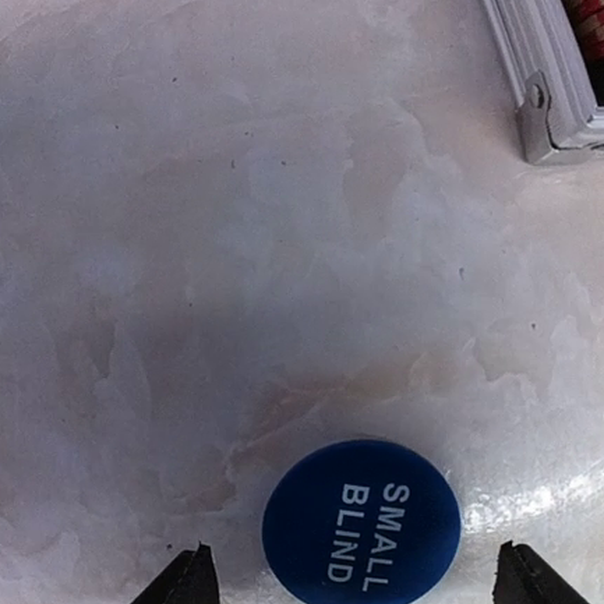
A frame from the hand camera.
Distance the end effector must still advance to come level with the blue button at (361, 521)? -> 1.2 centimetres
